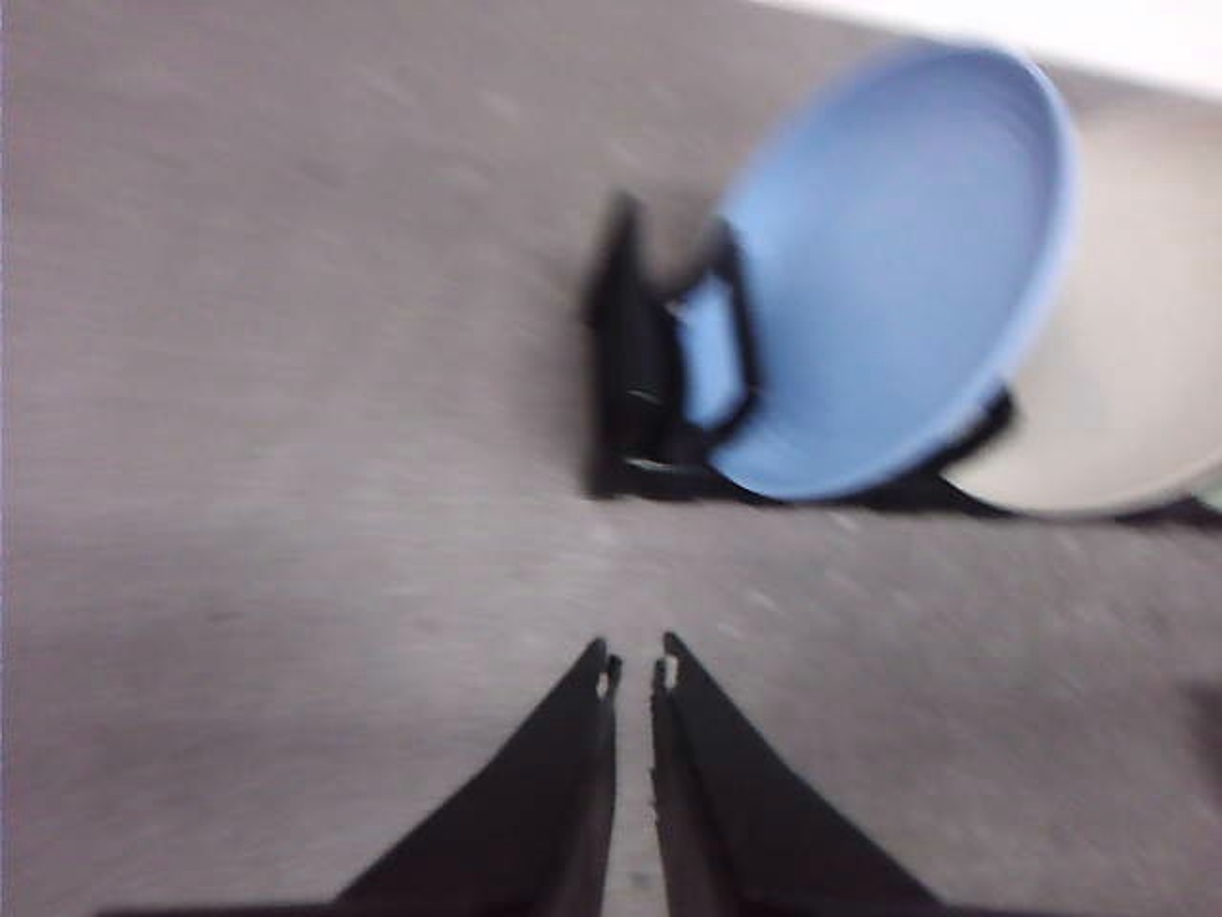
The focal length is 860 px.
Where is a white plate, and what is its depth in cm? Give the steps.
Position in the image: (1117, 428)
Edge pixels: (1084, 127), (1084, 512)
Apparent size = 512 - 127 = 385 px
Real size ≈ 19.2 cm
Distance from the camera = focal length * real size / apparent size = 860 * 19.2 / 385 = 42.9 cm
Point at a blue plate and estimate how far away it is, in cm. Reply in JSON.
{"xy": [902, 214], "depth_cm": 37.7}
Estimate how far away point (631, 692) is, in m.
0.352
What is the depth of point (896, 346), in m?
0.358
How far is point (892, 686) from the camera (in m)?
0.382
